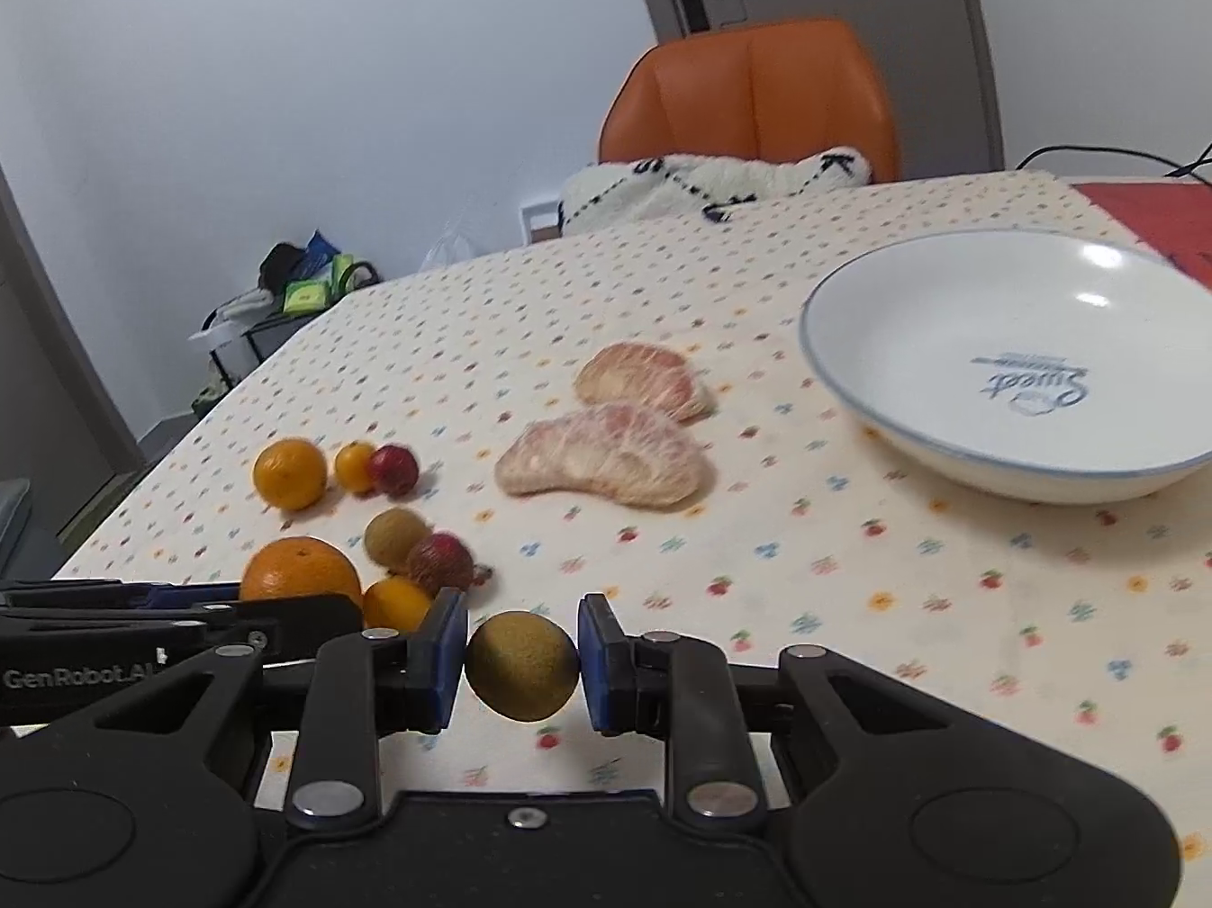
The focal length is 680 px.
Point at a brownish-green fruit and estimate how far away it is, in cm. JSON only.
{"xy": [520, 665], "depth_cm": 12.1}
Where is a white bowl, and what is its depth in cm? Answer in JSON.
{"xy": [1050, 368], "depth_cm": 22.6}
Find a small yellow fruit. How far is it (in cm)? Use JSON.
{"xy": [395, 604], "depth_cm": 21.8}
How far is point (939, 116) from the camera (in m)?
1.364
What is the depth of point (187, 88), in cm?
180.2
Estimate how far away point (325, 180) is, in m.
1.909
